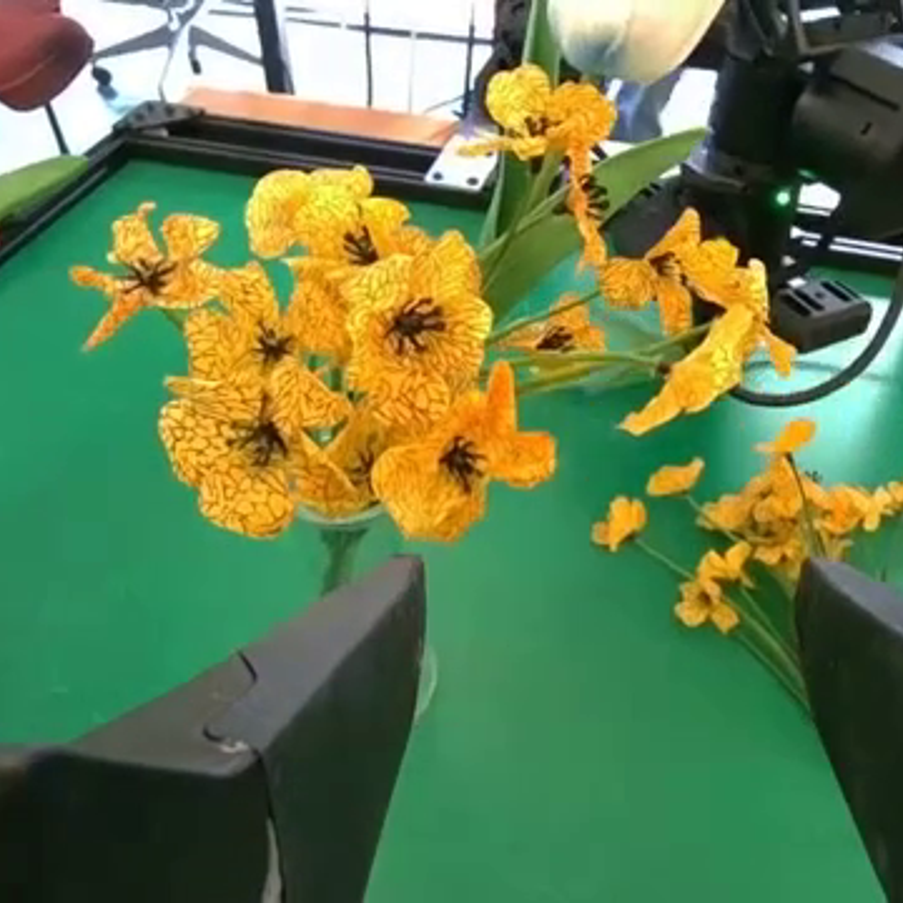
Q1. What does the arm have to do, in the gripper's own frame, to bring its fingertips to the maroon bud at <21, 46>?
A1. 0.189 m left, 0.096 m up, 0.226 m forward

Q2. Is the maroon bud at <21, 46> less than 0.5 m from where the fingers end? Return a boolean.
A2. true

